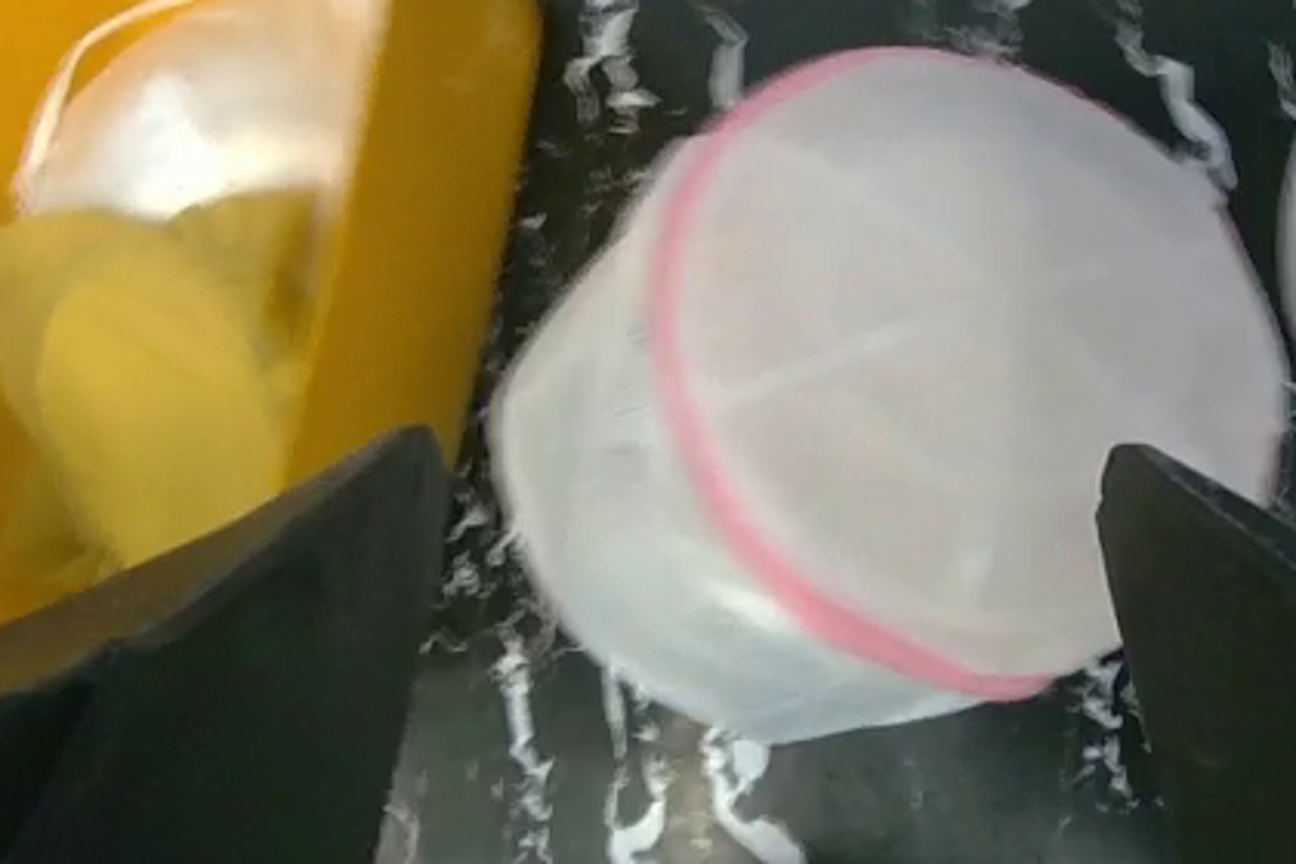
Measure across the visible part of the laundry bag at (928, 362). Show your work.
Actual span ≈ 19.9 cm
Edges: (617, 668), (1150, 145)
Span in the image = √((1150 − 617)² + (668 − 145)²) = 747 px
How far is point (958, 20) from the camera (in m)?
0.405
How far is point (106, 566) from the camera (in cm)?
43.3
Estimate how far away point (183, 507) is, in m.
0.413
